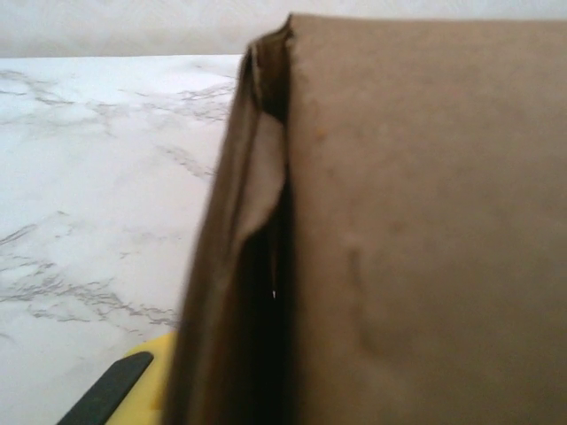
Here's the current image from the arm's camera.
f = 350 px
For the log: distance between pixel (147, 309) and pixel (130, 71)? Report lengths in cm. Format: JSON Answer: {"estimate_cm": 20.6}
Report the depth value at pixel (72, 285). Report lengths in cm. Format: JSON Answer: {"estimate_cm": 18.1}
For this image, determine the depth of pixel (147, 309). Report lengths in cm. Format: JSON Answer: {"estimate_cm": 17.5}
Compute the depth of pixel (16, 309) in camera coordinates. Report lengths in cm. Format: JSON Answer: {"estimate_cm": 17.3}
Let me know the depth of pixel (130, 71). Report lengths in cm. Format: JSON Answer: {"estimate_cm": 28.4}
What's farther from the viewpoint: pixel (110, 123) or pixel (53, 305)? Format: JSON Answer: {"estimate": "pixel (110, 123)"}
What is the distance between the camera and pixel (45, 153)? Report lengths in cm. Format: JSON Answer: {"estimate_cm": 23.1}
